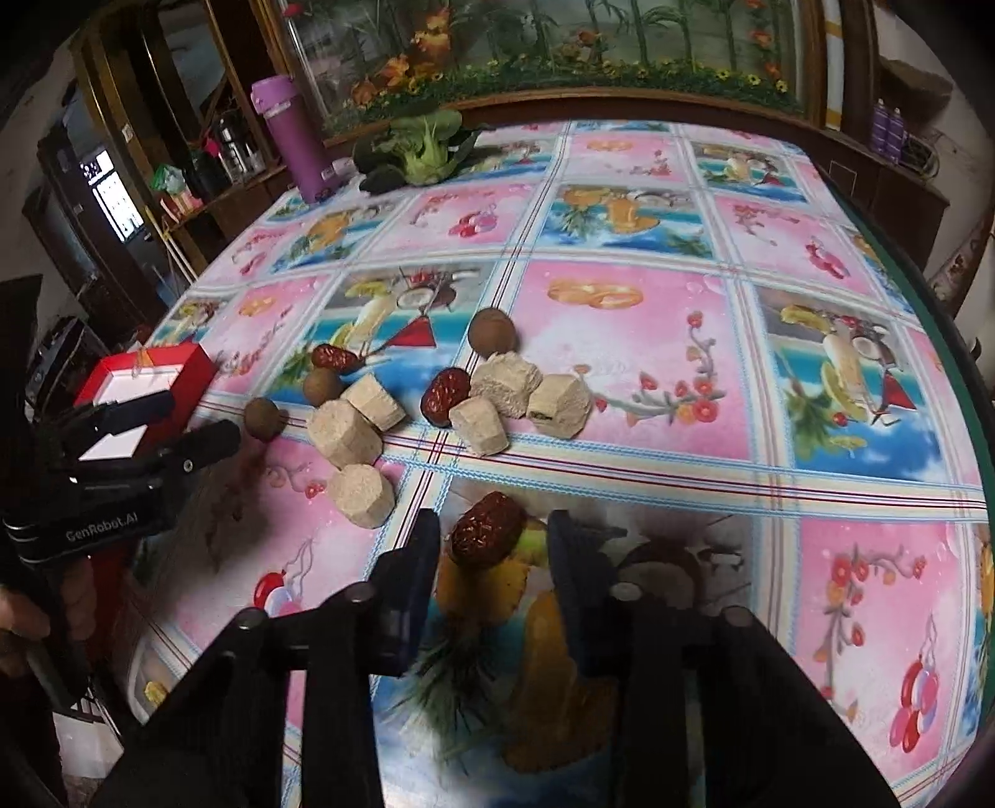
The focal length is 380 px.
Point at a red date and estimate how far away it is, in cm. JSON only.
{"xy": [451, 385], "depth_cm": 15.9}
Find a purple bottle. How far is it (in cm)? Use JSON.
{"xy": [305, 164], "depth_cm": 39.1}
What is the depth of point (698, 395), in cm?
14.9
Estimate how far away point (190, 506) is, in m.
0.168
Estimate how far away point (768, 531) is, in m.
0.110
